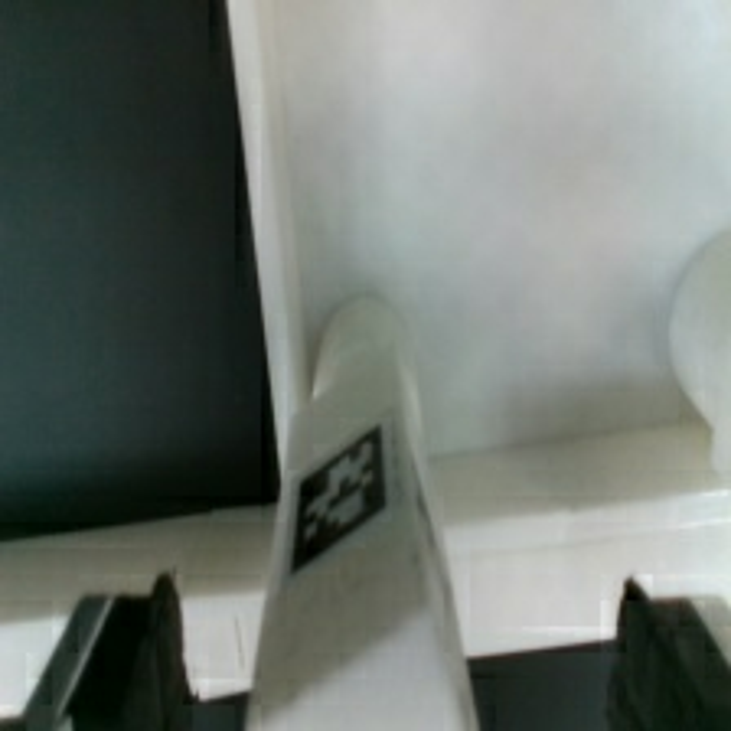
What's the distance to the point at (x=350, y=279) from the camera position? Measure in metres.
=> about 0.166 m
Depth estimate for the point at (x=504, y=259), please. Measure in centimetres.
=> about 16.5 cm
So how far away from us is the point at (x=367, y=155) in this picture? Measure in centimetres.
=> about 15.8 cm
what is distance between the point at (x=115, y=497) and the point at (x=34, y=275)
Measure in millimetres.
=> about 50 mm
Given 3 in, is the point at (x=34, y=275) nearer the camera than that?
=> no
